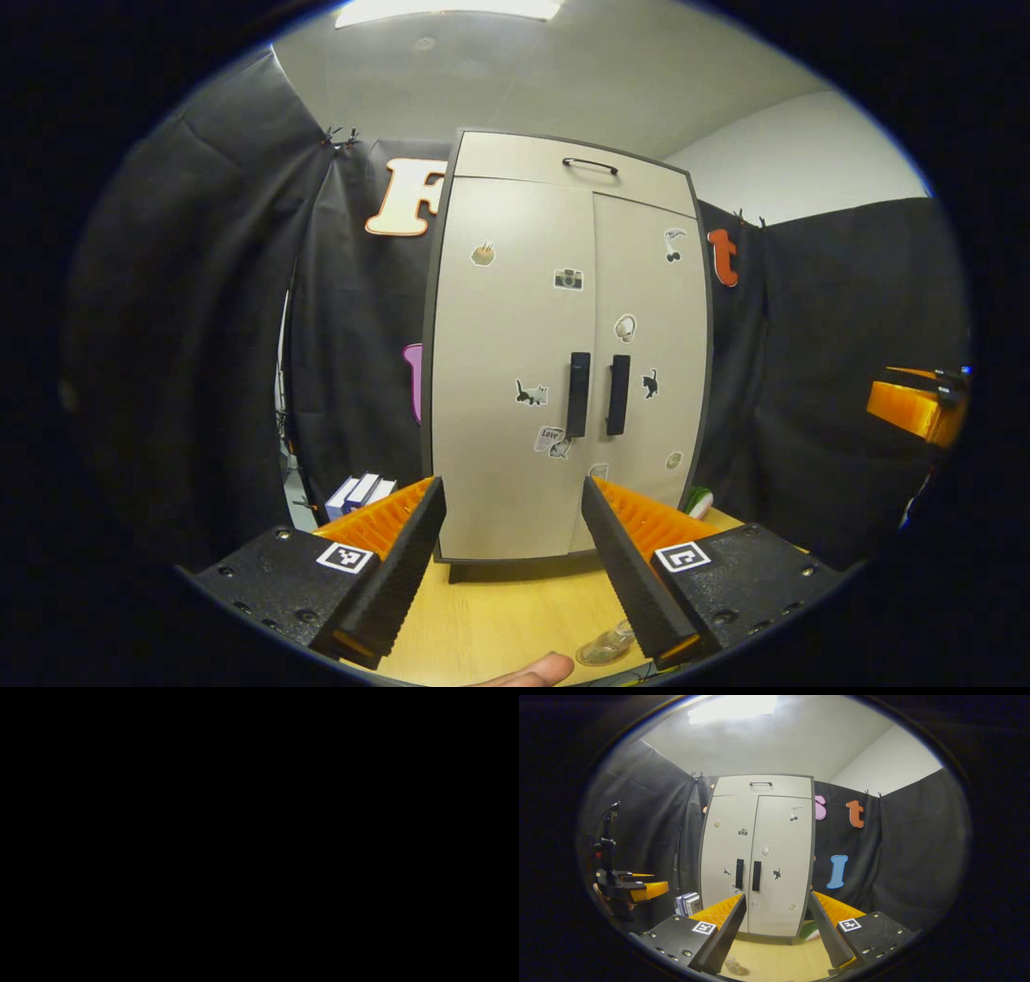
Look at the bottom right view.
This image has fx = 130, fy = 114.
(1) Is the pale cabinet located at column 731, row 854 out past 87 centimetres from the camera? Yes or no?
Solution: No.
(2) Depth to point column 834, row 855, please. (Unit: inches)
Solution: Around 35.2 inches.
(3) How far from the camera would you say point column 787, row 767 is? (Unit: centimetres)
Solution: Roughly 201.0 centimetres from the viewpoint.
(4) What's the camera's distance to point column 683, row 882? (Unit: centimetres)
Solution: I'd say 73.7 centimetres.
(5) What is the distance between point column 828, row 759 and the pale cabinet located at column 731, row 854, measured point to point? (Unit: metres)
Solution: My estimate is 2.333 metres.
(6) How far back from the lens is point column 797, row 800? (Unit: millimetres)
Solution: Close to 573 millimetres.
